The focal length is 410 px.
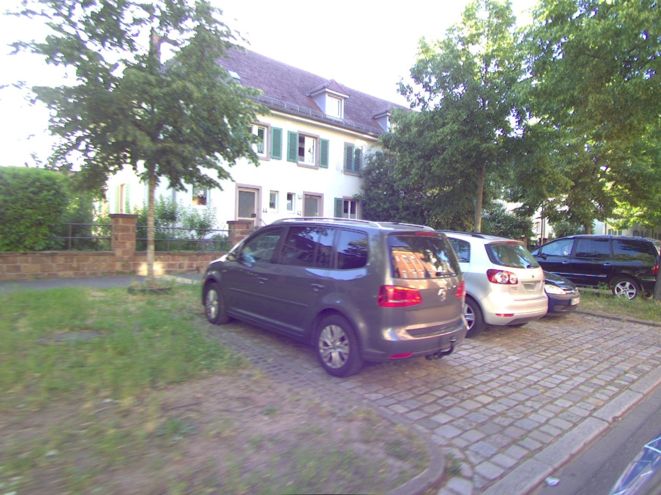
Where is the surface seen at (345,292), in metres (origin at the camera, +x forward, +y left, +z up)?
(4.30, -0.16, -0.45)

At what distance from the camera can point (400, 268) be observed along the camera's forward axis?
4.02 metres

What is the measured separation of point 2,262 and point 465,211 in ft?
54.8

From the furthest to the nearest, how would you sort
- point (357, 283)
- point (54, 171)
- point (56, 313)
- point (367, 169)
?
1. point (367, 169)
2. point (54, 171)
3. point (56, 313)
4. point (357, 283)

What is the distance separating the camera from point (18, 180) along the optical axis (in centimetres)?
940

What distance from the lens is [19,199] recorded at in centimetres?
927

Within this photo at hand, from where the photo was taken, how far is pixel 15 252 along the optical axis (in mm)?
9144

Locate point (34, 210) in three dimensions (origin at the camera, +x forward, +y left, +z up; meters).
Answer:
(9.45, 6.85, 0.82)

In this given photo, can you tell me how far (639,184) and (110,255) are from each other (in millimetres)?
23323

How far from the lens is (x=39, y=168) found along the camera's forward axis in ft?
33.1

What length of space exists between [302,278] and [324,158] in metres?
15.9

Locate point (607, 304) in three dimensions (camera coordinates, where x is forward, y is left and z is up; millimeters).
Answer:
(9321, -6269, -1236)

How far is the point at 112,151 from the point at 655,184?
77.0 ft

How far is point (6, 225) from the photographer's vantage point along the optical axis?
29.9ft

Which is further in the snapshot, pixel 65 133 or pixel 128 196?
pixel 128 196

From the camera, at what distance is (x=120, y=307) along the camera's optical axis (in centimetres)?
657

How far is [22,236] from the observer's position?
938 centimetres

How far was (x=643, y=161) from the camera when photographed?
64.0 feet

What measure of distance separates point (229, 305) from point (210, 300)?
60 cm

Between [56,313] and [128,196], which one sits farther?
[128,196]

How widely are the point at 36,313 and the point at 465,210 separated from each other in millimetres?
16613

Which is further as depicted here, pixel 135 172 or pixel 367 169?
pixel 367 169

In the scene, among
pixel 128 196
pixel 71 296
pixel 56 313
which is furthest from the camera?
pixel 128 196
